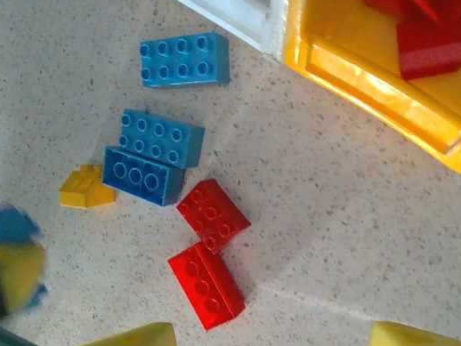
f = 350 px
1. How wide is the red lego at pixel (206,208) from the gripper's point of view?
0.046 m.
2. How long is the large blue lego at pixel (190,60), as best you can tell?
0.065 m.
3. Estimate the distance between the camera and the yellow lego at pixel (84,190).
0.286 m.
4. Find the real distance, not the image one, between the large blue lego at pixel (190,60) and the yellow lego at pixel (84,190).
0.140 m.
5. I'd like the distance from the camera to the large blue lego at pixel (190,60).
0.239 m.
